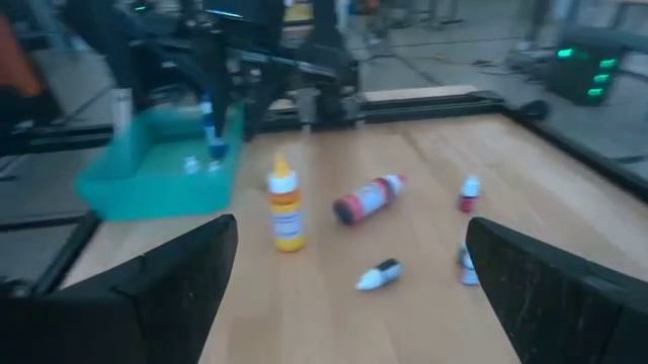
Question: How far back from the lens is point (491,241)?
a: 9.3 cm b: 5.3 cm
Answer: a

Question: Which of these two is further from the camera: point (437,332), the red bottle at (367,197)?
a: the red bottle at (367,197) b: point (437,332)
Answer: a

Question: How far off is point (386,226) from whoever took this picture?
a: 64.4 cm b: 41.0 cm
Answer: b

